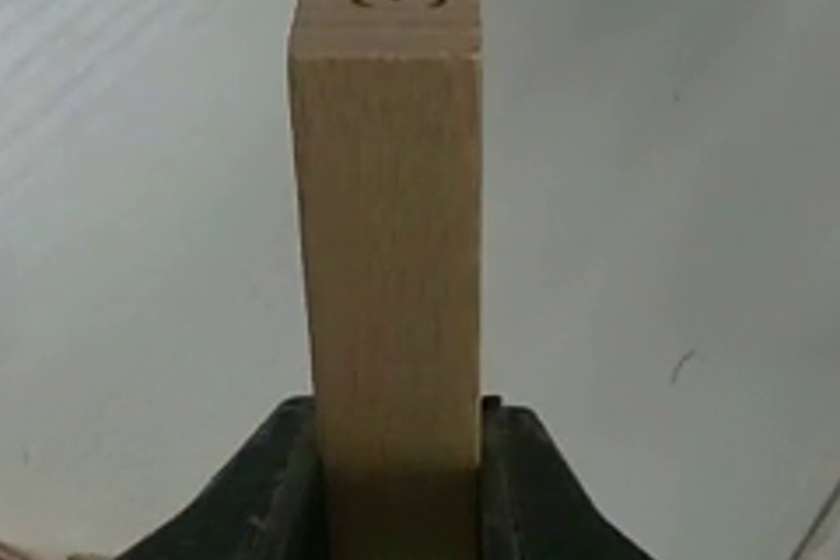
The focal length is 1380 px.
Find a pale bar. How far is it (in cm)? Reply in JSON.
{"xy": [390, 204], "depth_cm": 10.8}
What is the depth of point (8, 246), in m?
0.208
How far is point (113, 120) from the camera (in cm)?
21.6
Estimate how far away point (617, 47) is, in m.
0.313
